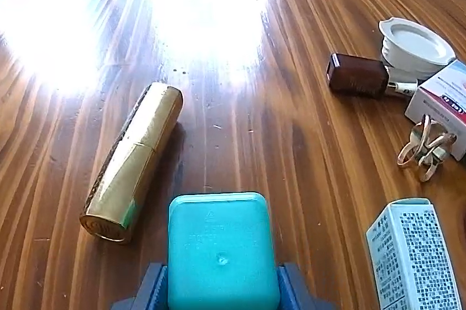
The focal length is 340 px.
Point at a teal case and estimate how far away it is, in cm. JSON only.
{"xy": [220, 258], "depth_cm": 11.6}
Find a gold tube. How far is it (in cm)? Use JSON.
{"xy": [122, 183], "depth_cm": 13.3}
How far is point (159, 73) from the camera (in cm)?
21.0
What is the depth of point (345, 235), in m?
0.143
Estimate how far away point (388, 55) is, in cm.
22.0
